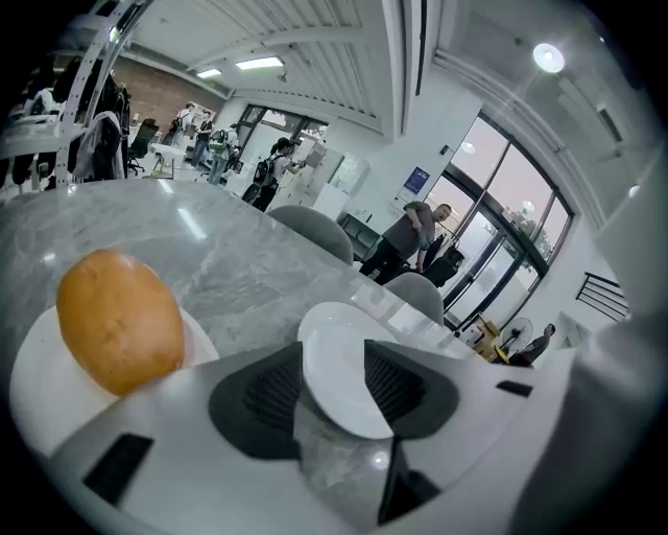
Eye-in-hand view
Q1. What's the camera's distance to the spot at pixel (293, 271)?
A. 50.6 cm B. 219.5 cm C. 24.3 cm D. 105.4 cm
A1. C.

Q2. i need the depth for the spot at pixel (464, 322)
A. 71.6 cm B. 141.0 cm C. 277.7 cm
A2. C.

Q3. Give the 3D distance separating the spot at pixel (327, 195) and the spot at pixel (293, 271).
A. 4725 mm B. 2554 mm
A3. B.

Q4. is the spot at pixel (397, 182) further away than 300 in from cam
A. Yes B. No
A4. B.

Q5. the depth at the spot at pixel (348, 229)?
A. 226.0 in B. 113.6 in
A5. B.

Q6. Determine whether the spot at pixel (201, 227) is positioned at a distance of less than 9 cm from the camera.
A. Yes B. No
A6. B.

